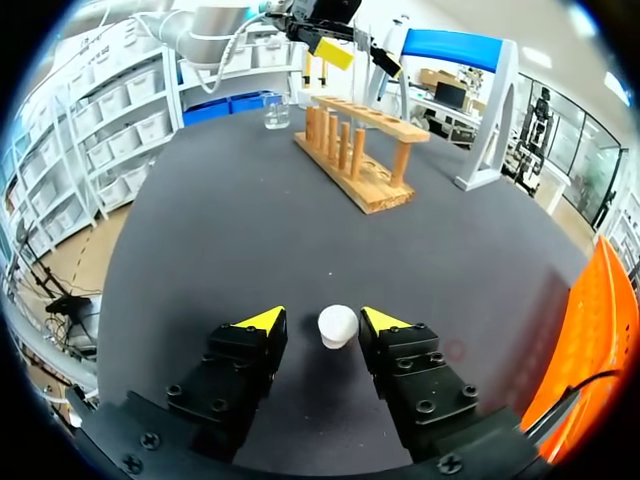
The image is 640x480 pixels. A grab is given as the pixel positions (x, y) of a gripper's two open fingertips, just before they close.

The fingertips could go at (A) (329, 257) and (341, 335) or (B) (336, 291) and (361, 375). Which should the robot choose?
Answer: B

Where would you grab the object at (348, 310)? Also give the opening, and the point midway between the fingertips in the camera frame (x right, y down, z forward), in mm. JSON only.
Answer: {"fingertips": [[300, 326], [370, 340]], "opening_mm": 43, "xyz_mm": [7, 62, 118]}

